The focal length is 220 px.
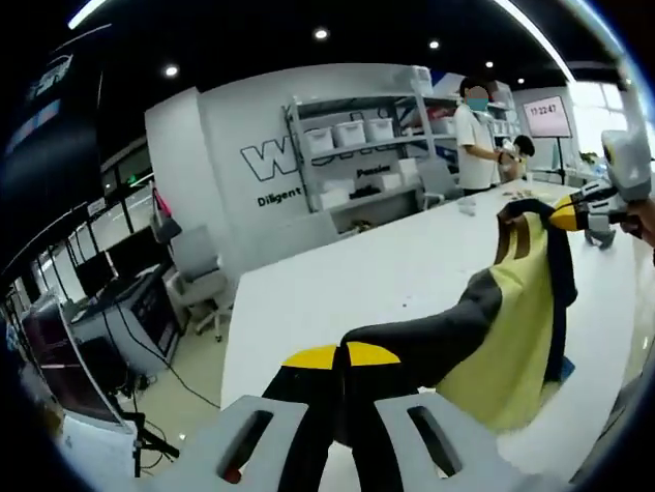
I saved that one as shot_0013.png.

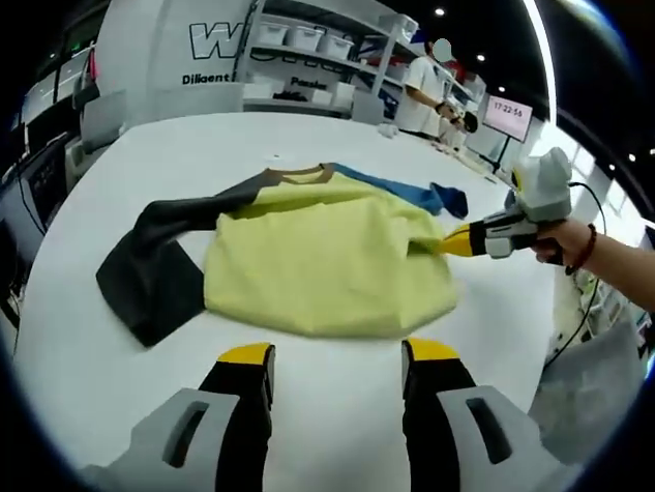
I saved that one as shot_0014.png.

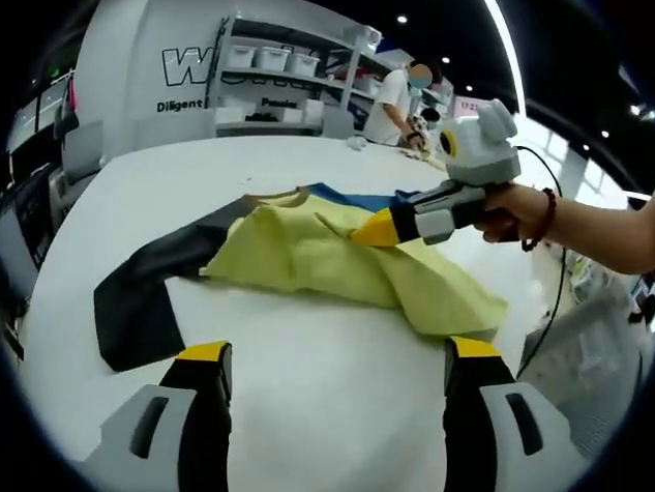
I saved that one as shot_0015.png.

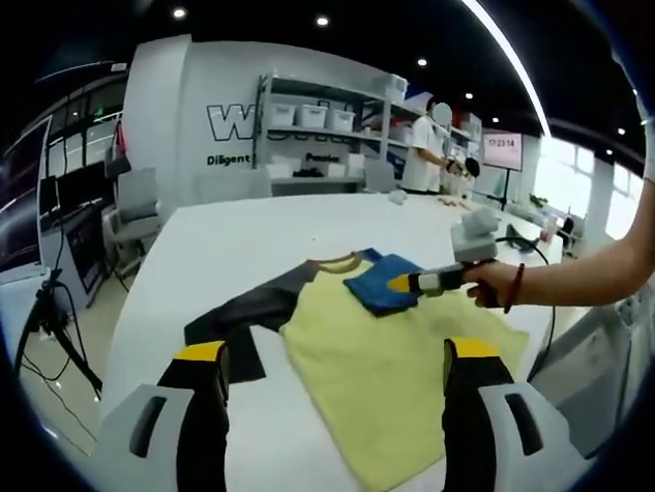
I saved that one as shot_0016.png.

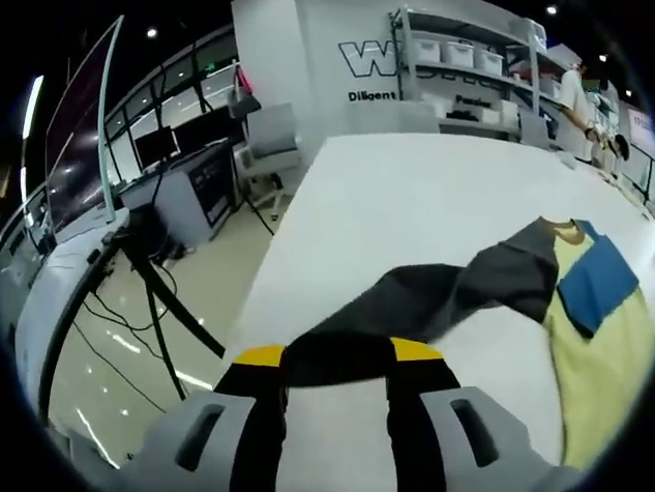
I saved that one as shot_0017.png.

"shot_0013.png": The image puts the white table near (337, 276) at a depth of 0.75 m.
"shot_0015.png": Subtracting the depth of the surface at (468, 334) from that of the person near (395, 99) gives 1.02 m.
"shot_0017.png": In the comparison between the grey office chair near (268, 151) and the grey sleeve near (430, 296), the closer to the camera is the grey sleeve.
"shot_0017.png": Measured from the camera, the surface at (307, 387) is 0.14 m away.
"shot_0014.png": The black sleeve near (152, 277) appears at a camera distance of 0.15 m.
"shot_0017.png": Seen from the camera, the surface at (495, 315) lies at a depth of 0.15 m.
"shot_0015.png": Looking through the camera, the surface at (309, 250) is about 0.21 m away.
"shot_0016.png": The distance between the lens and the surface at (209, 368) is 0.07 m.
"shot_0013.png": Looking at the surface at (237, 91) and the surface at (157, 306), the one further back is the surface at (237, 91).
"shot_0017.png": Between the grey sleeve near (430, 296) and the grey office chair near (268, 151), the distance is 2.07 m.
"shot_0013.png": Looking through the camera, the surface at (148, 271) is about 1.64 m away.
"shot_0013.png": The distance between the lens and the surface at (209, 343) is 1.69 m.
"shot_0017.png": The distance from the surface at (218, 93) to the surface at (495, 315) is 3.54 m.
